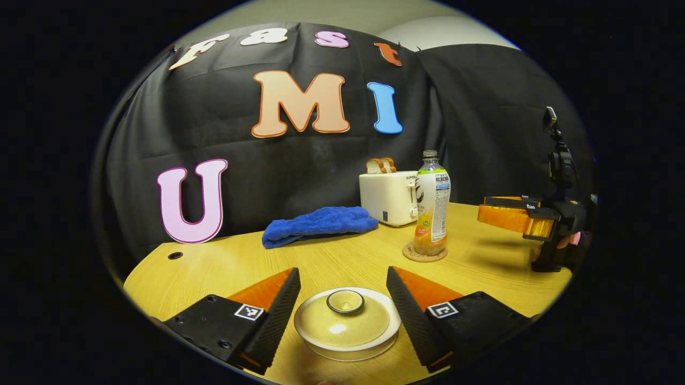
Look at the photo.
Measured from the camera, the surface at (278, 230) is 398mm away.
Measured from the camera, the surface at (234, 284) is 217mm away.
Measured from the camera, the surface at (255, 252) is 366mm away.
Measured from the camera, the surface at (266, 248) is 388mm away.
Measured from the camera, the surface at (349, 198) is 674mm away.
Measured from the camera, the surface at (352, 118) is 642mm away.
